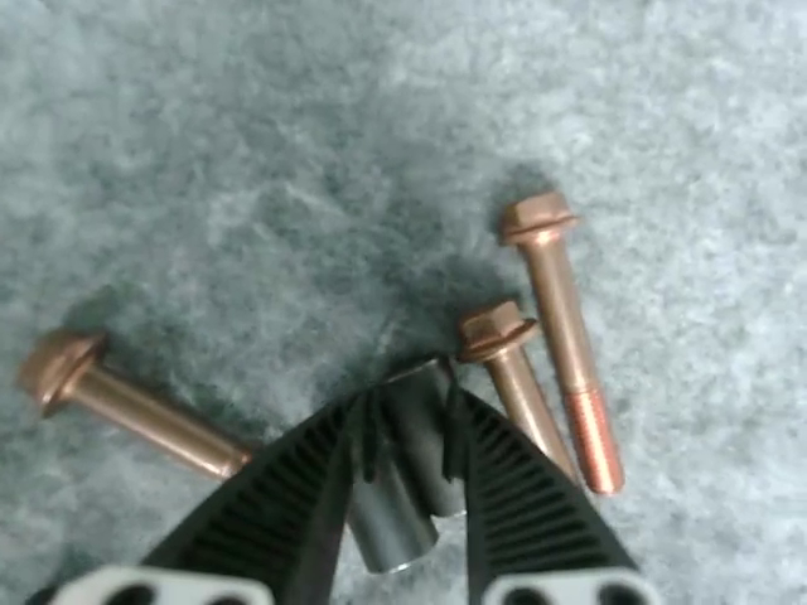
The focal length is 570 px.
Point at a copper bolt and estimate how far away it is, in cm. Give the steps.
Pixel: (536, 221)
Opposite edges: (533, 197), (586, 482)
Span in the image = √((586 − 533)² + (482 − 197)²) = 290 px
True span ≈ 5.9 cm
Distance = focal length × true span / span in the image = 570 × 5.9 / 290 = 11.6 cm
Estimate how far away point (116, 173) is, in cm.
10.8
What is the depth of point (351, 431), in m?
0.11
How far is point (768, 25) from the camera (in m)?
0.12
